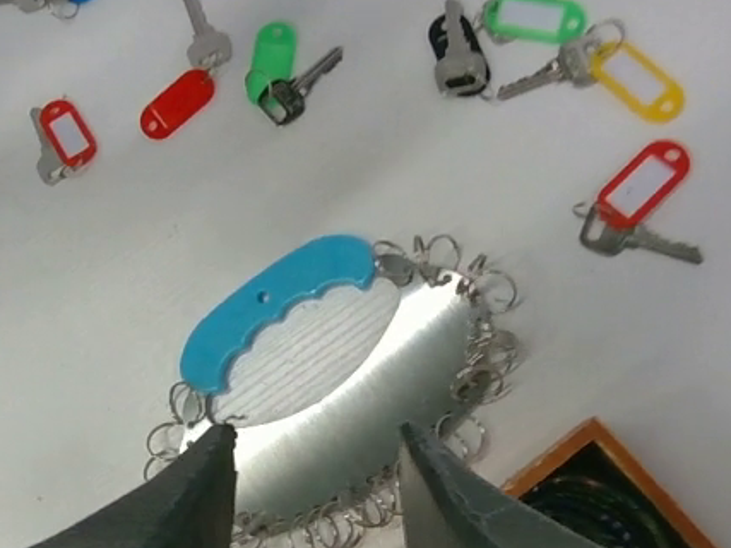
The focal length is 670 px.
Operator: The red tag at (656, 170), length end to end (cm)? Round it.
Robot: I make the red tag at (656, 170) about 5 centimeters.
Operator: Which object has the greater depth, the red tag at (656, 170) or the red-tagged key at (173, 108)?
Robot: The red-tagged key is more distant.
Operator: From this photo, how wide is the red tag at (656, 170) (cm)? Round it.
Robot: Around 2 centimeters across.
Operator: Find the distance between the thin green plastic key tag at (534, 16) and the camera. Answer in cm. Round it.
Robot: Roughly 33 centimeters.
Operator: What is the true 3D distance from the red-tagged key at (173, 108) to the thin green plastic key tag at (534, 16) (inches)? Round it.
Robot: Close to 8 inches.
